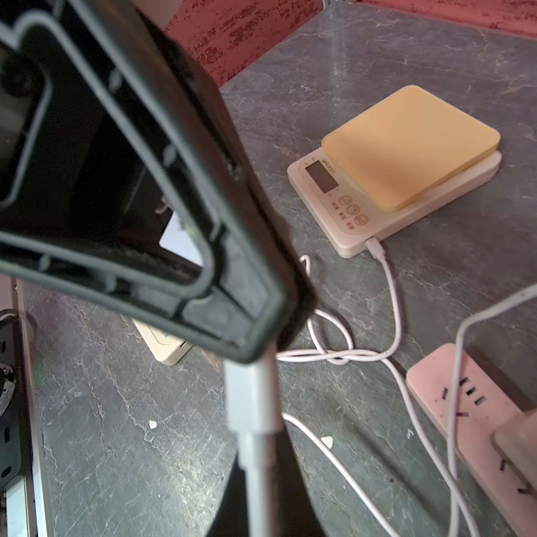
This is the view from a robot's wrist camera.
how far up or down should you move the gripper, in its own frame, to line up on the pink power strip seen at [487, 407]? down by 2.9 inches
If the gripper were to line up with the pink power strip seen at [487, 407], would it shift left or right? right
